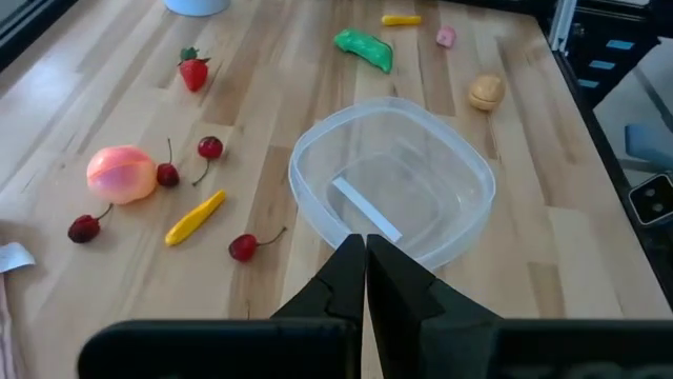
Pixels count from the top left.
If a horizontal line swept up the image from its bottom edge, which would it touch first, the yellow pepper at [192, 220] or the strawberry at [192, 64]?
the yellow pepper
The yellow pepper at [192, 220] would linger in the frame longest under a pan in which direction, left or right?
left
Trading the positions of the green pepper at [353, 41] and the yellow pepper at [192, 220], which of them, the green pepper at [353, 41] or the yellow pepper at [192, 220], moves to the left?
the green pepper
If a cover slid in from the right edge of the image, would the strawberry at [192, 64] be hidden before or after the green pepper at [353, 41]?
after
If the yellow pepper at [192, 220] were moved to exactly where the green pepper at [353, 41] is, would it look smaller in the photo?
yes
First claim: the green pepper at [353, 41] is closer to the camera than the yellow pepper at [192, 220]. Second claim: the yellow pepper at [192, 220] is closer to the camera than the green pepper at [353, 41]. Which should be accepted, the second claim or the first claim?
the second claim
